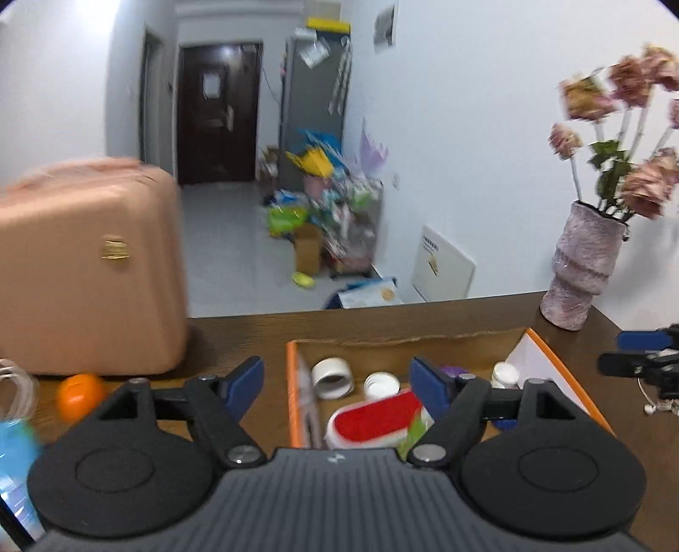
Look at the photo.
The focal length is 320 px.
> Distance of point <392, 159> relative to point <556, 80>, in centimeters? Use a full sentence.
Point <392, 159> lies at a distance from point <556, 80> of about 119.9 cm.
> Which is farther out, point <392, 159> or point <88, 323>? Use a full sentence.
When point <392, 159> and point <88, 323> are compared by camera distance, the farther is point <392, 159>.
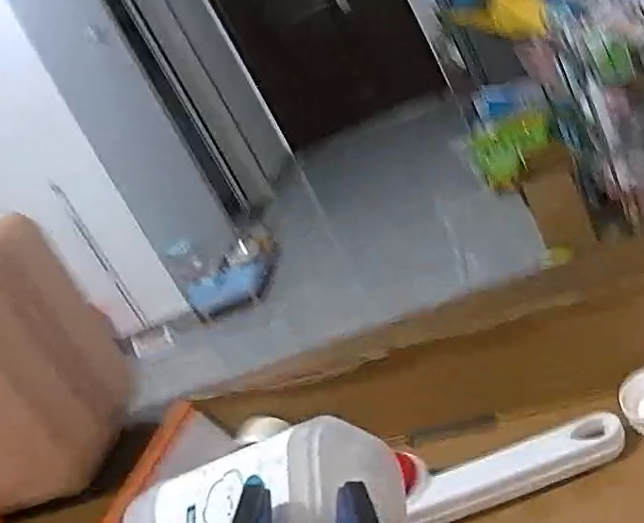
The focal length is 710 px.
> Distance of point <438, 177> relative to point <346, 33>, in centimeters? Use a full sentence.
Point <438, 177> lies at a distance from point <346, 33> of about 175.1 cm.
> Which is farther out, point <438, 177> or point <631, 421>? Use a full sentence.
When point <438, 177> and point <631, 421> are compared by camera distance, the farther is point <438, 177>.
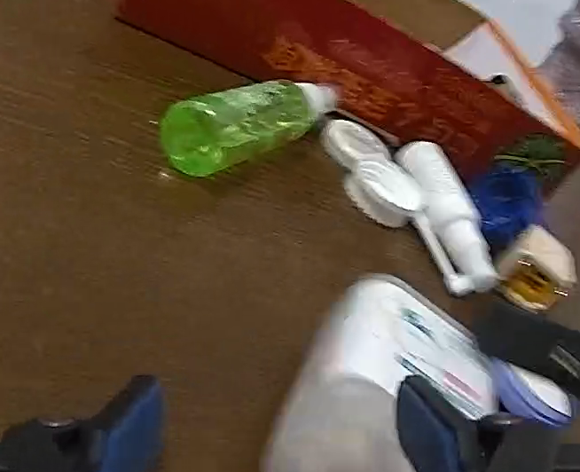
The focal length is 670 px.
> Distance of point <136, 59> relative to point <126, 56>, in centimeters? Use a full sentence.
Point <136, 59> lies at a distance from point <126, 56> of about 0.6 cm.
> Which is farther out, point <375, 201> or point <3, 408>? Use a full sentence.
When point <375, 201> and point <3, 408> are compared by camera distance, the farther is point <375, 201>.
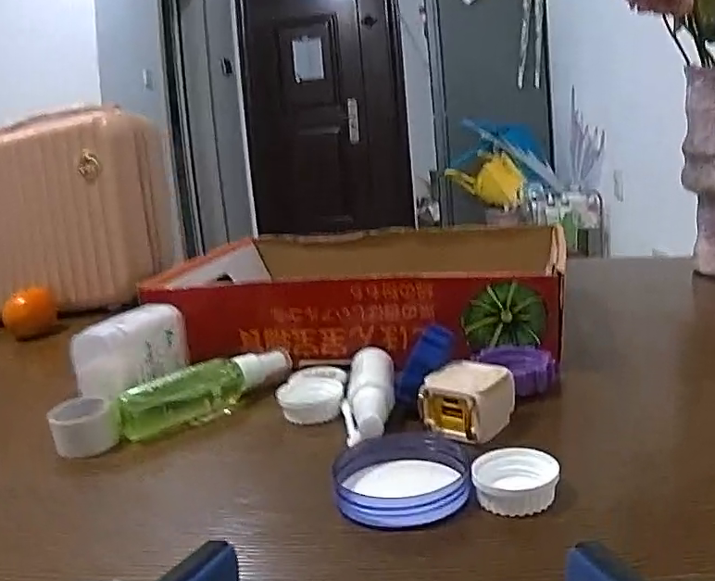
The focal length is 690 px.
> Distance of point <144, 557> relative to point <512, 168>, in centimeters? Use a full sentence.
Point <144, 557> lies at a distance from point <512, 168> of about 271.8 cm.
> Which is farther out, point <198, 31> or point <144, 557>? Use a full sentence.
When point <198, 31> and point <144, 557> are compared by camera distance, the farther is point <198, 31>.
